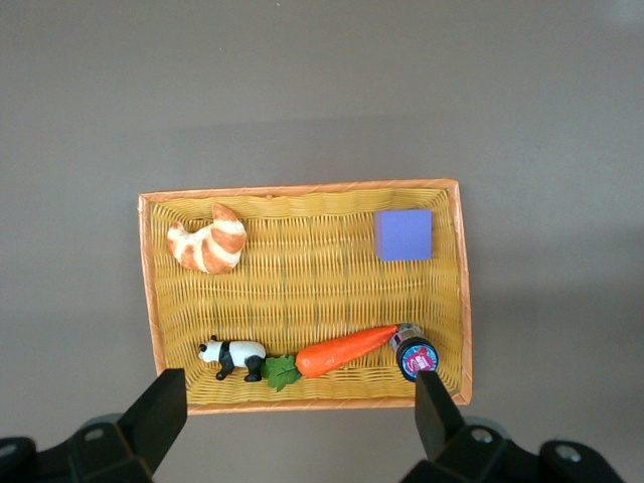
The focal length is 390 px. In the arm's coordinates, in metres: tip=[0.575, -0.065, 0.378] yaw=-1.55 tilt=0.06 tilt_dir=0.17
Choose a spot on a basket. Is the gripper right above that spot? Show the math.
Basket: at (309, 282)
Spot straight below the gripper: (320, 282)
Error right in the image ≈ -0.016 m
Error up in the image ≈ 0.001 m
Image right, in the arm's axes = (cos(yaw), sin(yaw)) = (cos(-1.55), sin(-1.55)) = (0.021, -1.000)
Image up, in the arm's axes = (-sin(yaw), cos(yaw)) = (1.000, 0.021)
Move = error right × image right + error up × image up = -0.016 × (0.021, -1.000) + 0.001 × (1.000, 0.021) = (0.001, 0.016) m
Target = tip + move = (0.575, -0.065) + (0.001, 0.016) = (0.576, -0.049) m
Distance to move = √(0.001² + 0.016²) = 0.016 m
Lined up (within 0.02 m)? 0.016 < 0.02, so yes
